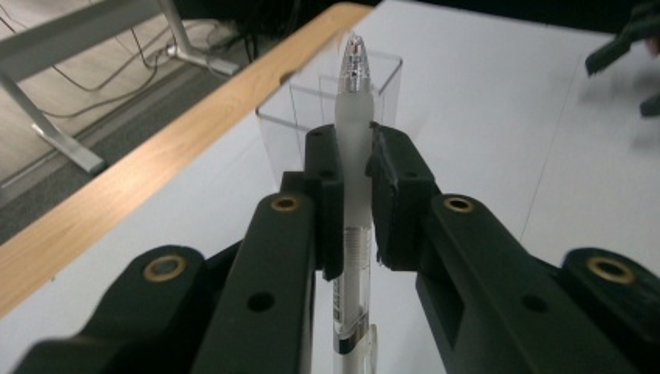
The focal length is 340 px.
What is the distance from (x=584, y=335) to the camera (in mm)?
49

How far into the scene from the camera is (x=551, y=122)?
35.0cm

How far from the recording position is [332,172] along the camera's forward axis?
0.087m

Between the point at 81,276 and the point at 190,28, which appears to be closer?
the point at 81,276

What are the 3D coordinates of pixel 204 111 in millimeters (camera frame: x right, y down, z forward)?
(-162, -98, 435)

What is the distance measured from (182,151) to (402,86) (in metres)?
0.269

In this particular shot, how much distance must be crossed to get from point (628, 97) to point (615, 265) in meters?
0.424

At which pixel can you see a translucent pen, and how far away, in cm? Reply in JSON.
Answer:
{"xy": [354, 156], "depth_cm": 10.1}

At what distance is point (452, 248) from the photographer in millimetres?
68

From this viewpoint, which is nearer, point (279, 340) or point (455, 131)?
point (279, 340)

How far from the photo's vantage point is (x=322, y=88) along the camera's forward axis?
291mm

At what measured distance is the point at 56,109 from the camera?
159.3cm

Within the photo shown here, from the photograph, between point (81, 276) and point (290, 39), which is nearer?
point (81, 276)

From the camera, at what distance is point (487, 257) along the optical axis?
6.3cm

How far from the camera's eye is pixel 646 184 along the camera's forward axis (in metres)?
0.291

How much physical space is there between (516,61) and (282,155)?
0.360 m

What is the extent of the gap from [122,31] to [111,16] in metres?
0.077

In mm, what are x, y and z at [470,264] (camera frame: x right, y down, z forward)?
(26, 14, 62)
